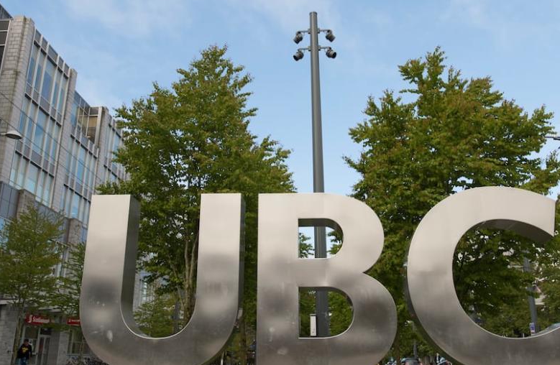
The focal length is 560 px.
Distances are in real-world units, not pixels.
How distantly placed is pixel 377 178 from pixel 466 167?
221 centimetres

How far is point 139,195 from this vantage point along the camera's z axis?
17507mm

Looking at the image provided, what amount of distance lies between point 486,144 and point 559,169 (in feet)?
6.84

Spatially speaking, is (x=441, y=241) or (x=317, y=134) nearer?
(x=441, y=241)

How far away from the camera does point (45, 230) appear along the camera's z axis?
28.8 meters

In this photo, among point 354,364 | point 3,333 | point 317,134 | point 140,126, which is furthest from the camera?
point 3,333

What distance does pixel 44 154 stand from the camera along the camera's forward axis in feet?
138

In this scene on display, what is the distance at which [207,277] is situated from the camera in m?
9.71

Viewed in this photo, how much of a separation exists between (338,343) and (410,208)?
5.44 meters

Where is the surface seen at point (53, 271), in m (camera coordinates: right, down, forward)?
(-11.85, 4.62, 29.74)

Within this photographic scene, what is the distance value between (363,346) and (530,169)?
7.69 m

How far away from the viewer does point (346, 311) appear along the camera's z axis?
83.1 feet

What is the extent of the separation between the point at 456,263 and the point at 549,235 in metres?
4.29

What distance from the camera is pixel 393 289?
50.8 ft

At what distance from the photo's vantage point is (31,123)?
4011 centimetres

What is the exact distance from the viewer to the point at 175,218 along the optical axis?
1704 cm

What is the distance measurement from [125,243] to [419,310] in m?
5.23

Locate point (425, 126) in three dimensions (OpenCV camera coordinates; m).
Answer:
(3.69, -1.42, 13.98)

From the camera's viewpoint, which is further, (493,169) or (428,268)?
(493,169)

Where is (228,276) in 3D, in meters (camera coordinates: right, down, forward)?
(-0.89, 1.62, 9.71)

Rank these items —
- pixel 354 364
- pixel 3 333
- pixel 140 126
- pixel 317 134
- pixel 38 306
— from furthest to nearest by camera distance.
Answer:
pixel 3 333 > pixel 38 306 > pixel 140 126 > pixel 317 134 > pixel 354 364

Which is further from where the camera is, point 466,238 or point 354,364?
point 466,238

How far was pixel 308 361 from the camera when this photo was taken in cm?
939
